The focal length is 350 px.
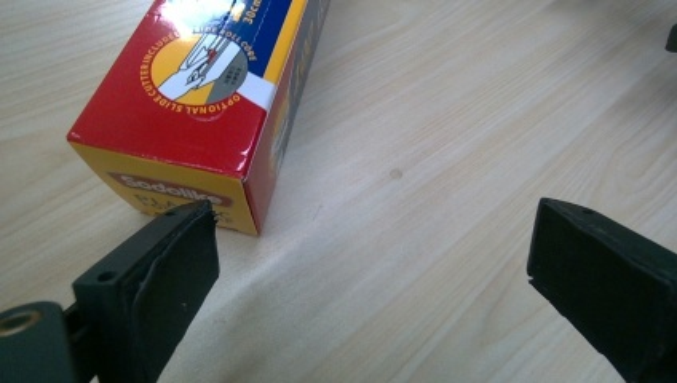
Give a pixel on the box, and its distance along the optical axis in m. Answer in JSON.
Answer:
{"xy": [198, 102], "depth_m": 0.108}

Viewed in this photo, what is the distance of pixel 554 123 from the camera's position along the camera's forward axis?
0.20 metres

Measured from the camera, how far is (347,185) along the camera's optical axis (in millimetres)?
163

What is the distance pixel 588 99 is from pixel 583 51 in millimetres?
44

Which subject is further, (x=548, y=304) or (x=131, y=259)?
(x=548, y=304)

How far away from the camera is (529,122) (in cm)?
20.0

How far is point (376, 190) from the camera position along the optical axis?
6.49 inches

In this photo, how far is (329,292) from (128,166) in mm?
86

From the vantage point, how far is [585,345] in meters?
0.15

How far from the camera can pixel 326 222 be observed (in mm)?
154

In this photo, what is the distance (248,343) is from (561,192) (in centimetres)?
17.0

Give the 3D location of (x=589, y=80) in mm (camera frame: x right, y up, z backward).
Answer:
(164, 73, -224)

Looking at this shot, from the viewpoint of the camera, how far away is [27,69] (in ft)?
0.54

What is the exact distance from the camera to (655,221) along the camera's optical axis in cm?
18.4

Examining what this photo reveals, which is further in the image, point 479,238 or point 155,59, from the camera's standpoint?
point 479,238

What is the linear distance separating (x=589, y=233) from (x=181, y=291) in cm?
8.8

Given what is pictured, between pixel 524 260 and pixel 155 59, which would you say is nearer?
pixel 155 59

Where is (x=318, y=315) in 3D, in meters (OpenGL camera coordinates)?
(-0.008, -0.049, -0.138)
